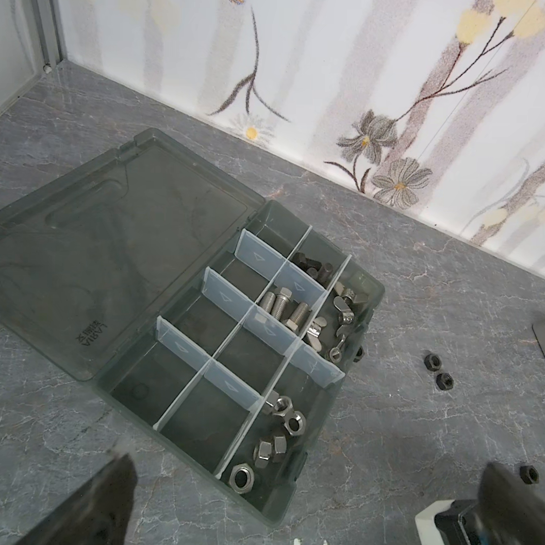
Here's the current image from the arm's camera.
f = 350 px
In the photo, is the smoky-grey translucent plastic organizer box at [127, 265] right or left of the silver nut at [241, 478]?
Left.
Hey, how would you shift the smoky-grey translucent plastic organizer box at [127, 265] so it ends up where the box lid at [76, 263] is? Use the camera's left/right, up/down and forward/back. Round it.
5 cm to the left, 0 cm up, 2 cm back.
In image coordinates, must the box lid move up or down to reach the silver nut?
Down.
